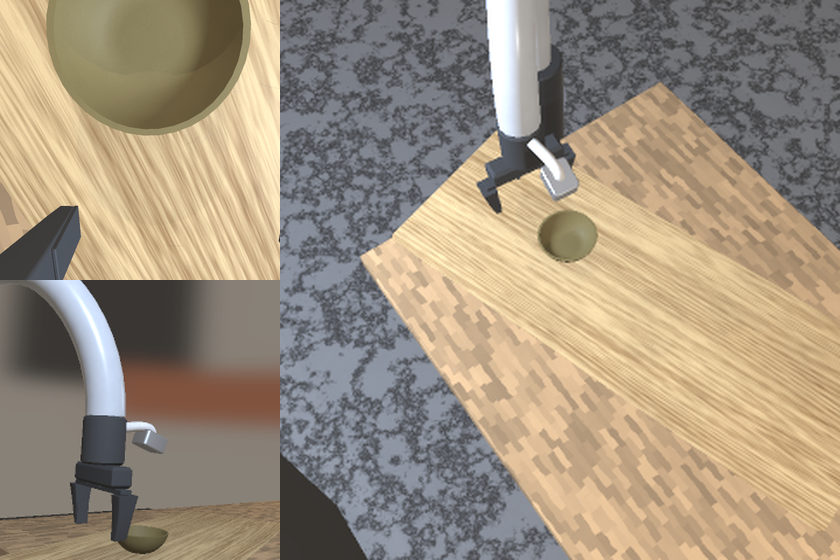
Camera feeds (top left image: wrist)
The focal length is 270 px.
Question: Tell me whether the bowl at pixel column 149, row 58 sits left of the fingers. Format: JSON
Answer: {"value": true}

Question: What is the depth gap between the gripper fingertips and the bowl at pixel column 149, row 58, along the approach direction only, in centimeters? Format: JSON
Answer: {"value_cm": 3.4}

